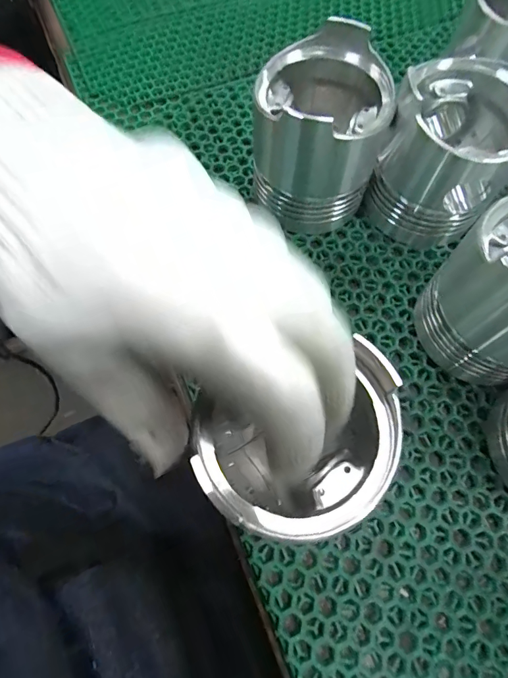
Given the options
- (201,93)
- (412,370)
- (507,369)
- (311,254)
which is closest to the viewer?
(507,369)

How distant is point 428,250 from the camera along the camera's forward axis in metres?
0.287

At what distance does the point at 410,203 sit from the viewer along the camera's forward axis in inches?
10.81

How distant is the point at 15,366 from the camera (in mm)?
1038

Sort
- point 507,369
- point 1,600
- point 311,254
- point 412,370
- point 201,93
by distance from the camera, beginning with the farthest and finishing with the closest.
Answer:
point 201,93, point 311,254, point 412,370, point 507,369, point 1,600

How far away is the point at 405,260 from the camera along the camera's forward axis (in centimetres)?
28.4

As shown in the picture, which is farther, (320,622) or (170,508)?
(170,508)

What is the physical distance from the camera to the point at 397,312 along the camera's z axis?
26.9 centimetres

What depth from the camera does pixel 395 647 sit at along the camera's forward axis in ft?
0.655

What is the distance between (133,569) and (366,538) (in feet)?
0.609

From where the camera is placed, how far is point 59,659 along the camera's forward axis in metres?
0.212

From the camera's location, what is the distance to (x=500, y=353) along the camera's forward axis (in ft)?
0.737

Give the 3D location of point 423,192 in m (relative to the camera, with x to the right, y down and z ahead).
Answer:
(0.114, -0.099, 0.263)

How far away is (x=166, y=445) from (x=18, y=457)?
0.320m

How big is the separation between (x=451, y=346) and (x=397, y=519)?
0.112 meters

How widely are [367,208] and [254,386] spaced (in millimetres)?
243

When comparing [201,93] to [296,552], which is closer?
[296,552]

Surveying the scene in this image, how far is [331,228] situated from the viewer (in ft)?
0.960

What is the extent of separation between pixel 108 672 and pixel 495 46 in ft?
1.579

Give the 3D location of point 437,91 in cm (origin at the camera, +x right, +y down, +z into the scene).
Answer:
(11.6, -15.7, 24.7)

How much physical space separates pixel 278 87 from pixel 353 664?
1.079 ft

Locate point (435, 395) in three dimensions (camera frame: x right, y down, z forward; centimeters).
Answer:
(11.5, 3.6, 24.9)

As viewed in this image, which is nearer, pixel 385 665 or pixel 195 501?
pixel 385 665
